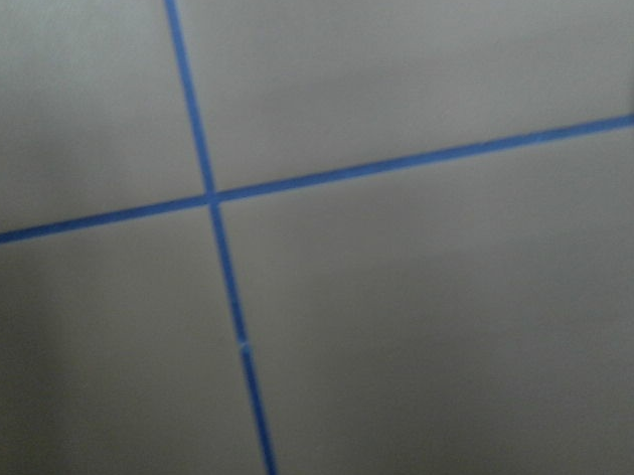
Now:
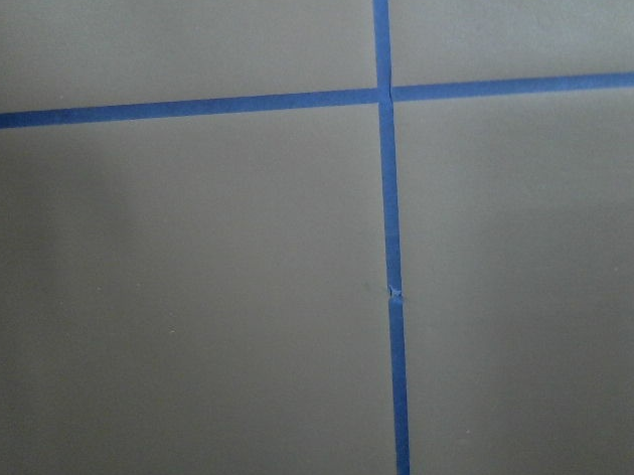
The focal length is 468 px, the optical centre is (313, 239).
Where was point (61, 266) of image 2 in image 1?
[6, 347]
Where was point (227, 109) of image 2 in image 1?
[101, 223]
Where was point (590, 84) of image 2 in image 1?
[368, 168]
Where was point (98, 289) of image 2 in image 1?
[32, 361]
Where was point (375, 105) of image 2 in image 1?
[206, 206]
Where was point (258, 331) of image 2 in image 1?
[146, 382]
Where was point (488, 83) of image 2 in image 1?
[288, 179]
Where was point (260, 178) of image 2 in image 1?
[131, 270]
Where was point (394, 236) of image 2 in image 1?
[236, 302]
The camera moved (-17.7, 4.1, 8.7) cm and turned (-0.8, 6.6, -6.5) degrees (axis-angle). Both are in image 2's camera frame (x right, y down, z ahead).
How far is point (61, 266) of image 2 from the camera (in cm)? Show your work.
Same point in image 1: (6, 347)
Lens distortion: small
Corrected for the turn = (6, 347) rotated by (0.8, -6.6, 6.5) degrees = (-88, 308)
Disparity in x = -88 - 61 = -149 px
Pixels from centre = -88 - 313 = -401 px
Depth = (focal length · move right - pixels from centre · move ahead) / disparity = (468 · (-17.7) - (-401) · 8.7) / (-149) = (-8283.6 - (-3488.7)) / (-149) = -4794.9 / (-149) = 32.2 cm
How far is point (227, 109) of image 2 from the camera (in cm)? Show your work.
Same point in image 1: (101, 223)
Lens distortion: small
Corrected for the turn = (101, 223) rotated by (0.8, -6.6, 6.5) degrees = (36, 187)
Disparity in x = 36 - 227 = -191 px
Pixels from centre = 36 - 313 = -277 px
Depth = (focal length · move right - pixels from centre · move ahead) / disparity = (468 · (-17.7) - (-277) · 8.7) / (-191) = (-8283.6 - (-2409.9)) / (-191) = -5873.7 / (-191) = 30.8 cm
